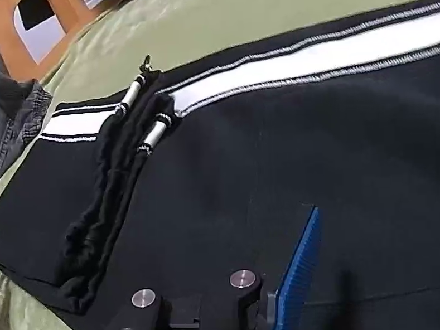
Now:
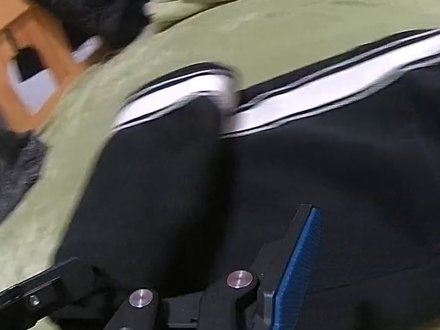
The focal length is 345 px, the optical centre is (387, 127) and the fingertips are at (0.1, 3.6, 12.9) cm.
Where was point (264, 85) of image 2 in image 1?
[305, 30]
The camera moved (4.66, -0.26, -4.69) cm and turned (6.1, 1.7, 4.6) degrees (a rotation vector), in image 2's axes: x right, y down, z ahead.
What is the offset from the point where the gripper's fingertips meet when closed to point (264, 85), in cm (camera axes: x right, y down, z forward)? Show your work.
Same point in image 1: (305, 30)
Lens distortion: too large to triangulate
Depth by eye ≈ 33.3 cm
Right of the camera ≈ -12.5 cm
Down from the camera ≈ -4.3 cm
From the fingertips = (right, down, depth) - fingertips = (-12.5, -4.3, 33.3) - (0.1, 3.6, 12.9) = (-12.6, -7.9, 20.4) cm
Between the fingers? no
